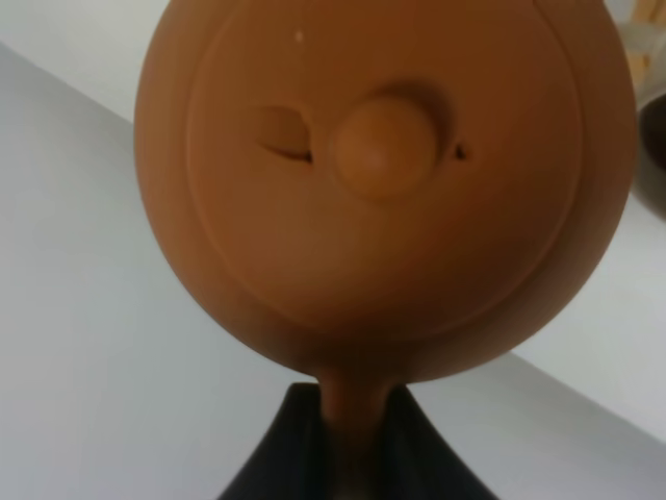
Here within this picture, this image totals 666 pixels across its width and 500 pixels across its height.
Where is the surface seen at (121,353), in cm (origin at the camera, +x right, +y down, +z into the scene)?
(-16.5, 8.4, 50.2)

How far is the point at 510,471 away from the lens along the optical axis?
46.0 cm

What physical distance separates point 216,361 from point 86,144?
0.763ft

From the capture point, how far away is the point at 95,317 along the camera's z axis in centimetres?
51.4

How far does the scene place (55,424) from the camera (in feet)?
1.59

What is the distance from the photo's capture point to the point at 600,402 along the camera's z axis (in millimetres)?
389

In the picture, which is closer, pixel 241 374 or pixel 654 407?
pixel 654 407

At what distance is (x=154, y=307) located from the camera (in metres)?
0.52

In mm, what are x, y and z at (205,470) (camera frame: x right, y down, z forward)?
(-92, 165, 471)

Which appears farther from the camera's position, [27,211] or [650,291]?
[27,211]

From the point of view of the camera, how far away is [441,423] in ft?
1.56

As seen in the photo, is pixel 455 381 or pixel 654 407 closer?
pixel 654 407

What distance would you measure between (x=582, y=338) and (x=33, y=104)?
1.593 ft

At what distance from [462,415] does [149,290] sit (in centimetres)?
26.8

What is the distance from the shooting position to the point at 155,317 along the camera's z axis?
0.51 metres

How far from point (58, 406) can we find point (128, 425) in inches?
2.24

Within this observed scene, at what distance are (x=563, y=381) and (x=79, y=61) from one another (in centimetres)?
45.5

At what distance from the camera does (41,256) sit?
533 mm

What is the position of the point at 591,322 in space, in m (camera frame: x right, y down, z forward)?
(0.132, 0.038, 0.323)

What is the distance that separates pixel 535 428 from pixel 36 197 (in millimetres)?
443

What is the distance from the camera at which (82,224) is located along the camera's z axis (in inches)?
21.44
